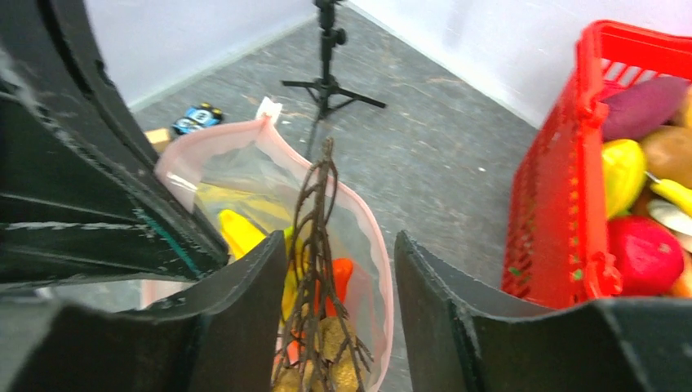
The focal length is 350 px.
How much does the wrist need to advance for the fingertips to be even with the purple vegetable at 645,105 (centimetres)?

18.1 centimetres

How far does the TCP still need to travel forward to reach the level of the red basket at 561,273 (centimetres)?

5.2 centimetres

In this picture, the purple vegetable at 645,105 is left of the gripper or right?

right

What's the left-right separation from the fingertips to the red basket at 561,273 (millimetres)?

right 180 millimetres

